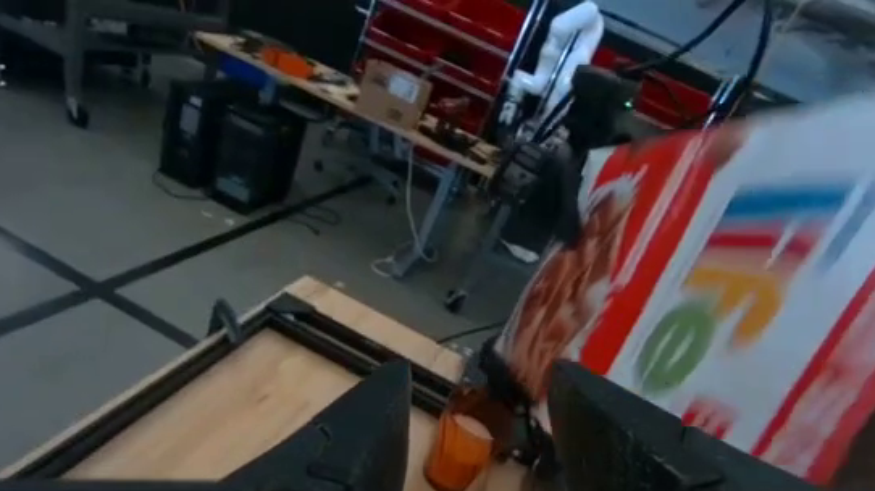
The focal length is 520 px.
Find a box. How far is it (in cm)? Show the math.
Location: (394, 91)
Endpoints: (361, 84), (425, 105)
Apparent size = √((425 − 361)² + (105 − 84)²) = 67 px
Physical size ≈ 37.9 cm
Depth = focal length × physical size / apparent size = 520 × 37.9 / 67 = 294.1 cm
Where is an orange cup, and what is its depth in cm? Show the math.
Location: (462, 444)
Endpoints: (431, 446), (486, 464)
Apparent size = √((486 − 431)² + (464 − 446)²) = 58 px
Physical size ≈ 7.2 cm
Depth = focal length × physical size / apparent size = 520 × 7.2 / 58 = 64.6 cm
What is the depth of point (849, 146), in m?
0.204
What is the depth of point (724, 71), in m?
4.762
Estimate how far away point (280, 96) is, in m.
3.204
